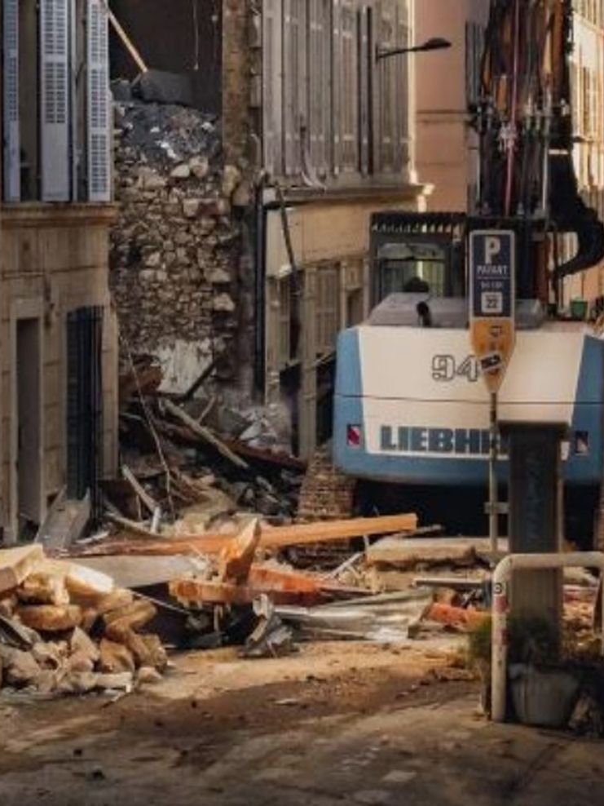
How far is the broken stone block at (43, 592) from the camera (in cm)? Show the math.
Endpoints: (17, 593), (69, 595)
True size ≈ 36.7 cm
Size in pixels = √((69 − 17)² + (595 − 593)²) = 52 px
Focal length ≈ 3180 px
Distance = focal length × true size / size in pixels = 3180 × 36.7 / 52 = 2244.3 cm
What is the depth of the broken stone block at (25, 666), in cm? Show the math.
Endpoints: (22, 650), (22, 687)
True size ≈ 25.3 cm
Size in pixels = 687 − 650 = 37 px
Distance = focal length × true size / size in pixels = 3180 × 25.3 / 37 = 2174.4 cm
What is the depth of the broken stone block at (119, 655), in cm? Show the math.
Endpoints: (99, 655), (133, 655)
True size ≈ 23.9 cm
Size in pixels = 133 − 99 = 34 px
Distance = focal length × true size / size in pixels = 3180 × 23.9 / 34 = 2235.4 cm
